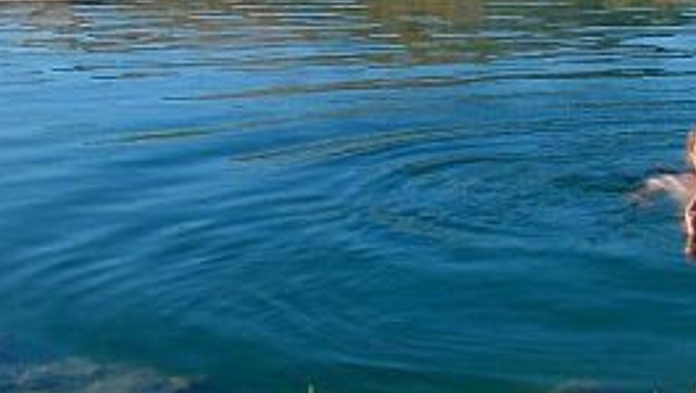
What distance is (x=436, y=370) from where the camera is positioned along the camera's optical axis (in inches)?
307

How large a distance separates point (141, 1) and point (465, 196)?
11.6 m

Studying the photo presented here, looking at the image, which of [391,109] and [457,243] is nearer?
[457,243]

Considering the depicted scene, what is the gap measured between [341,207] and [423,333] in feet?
8.83

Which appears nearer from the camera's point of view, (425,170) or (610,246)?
(610,246)

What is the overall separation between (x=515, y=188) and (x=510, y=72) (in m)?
4.60

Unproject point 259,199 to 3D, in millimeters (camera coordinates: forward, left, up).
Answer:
(10996, 558, -14)

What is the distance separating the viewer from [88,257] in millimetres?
9840

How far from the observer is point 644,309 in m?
8.70

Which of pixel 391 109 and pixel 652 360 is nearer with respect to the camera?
pixel 652 360

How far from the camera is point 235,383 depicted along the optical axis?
7.68 metres

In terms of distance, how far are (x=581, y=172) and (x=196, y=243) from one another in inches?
126

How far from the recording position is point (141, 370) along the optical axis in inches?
311

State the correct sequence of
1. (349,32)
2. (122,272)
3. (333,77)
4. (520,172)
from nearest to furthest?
(122,272) < (520,172) < (333,77) < (349,32)

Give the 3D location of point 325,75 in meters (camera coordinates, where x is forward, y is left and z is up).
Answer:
(15.97, 0.21, 1.13)

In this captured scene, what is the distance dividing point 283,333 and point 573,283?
1.76 m

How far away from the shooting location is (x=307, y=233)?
10.3 meters

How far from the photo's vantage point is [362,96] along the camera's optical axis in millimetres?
14606

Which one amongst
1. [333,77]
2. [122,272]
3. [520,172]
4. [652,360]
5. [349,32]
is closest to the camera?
[652,360]

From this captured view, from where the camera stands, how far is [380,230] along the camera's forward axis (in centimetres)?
1040

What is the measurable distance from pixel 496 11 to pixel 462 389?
13.8 m

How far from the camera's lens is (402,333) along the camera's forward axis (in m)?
8.34

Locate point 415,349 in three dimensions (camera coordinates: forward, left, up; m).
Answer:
(8.10, -0.32, -0.72)
